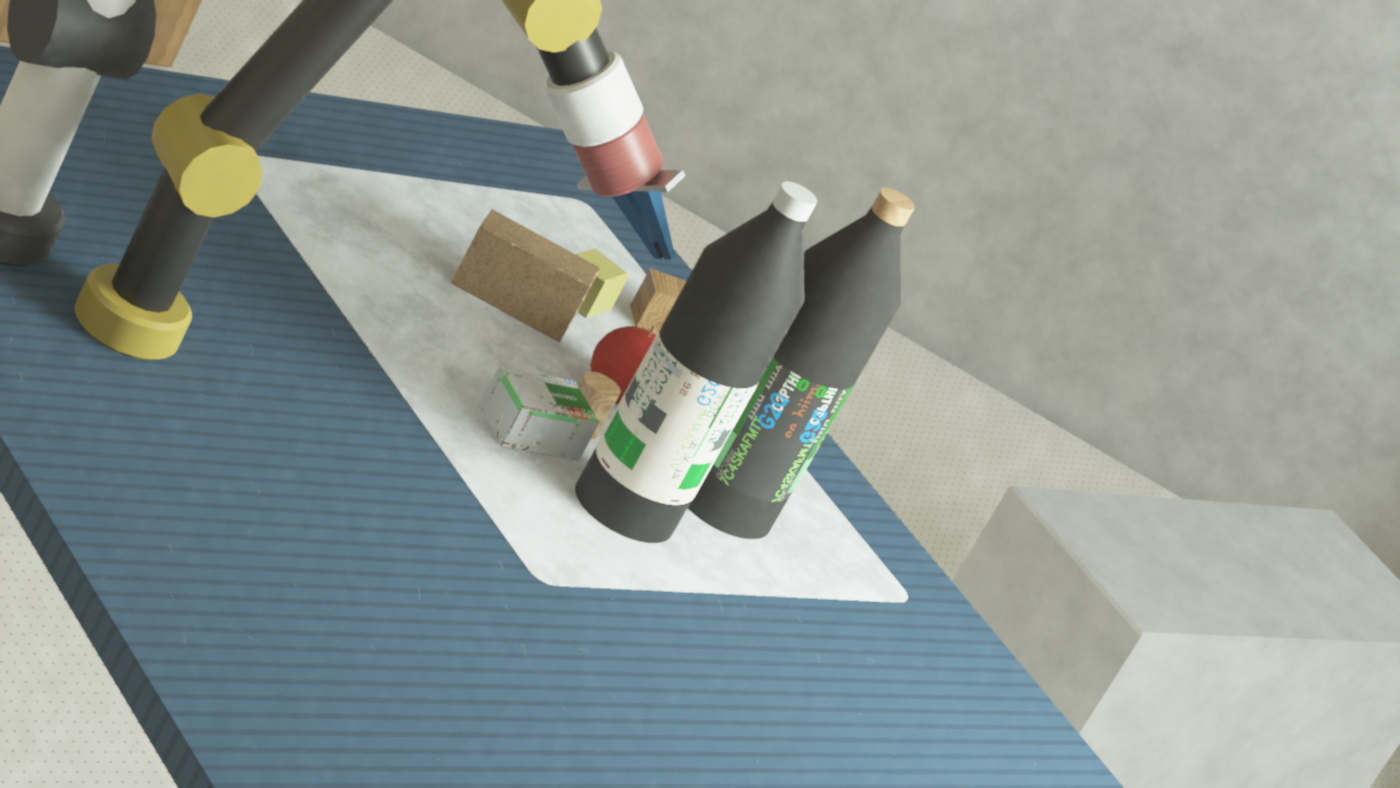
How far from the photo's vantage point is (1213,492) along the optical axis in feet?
19.139

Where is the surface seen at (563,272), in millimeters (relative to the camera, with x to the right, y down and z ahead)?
(-116, -103, 3165)

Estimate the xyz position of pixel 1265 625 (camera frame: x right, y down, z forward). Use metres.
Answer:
(0.641, 0.262, 4.236)

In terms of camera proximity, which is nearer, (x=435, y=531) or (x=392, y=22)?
(x=435, y=531)

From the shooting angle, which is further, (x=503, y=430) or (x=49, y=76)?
(x=503, y=430)

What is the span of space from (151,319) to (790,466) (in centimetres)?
53.8

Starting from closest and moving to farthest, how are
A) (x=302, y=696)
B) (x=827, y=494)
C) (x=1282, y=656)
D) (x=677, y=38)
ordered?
(x=302, y=696)
(x=827, y=494)
(x=1282, y=656)
(x=677, y=38)

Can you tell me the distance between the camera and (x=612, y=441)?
115.99 inches

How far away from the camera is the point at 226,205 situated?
2.790 metres

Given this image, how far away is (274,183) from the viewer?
319.3 cm

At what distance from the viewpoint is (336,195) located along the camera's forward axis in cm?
322.9

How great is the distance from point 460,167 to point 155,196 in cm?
62.6

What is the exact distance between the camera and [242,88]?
2.764 metres

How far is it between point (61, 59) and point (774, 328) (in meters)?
0.578

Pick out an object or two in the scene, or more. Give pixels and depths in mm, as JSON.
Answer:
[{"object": "bottle", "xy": [809, 371], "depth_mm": 2973}]

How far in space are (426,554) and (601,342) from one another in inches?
15.32

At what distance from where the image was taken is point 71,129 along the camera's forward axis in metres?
2.842

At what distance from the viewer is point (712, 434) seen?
9.593 ft
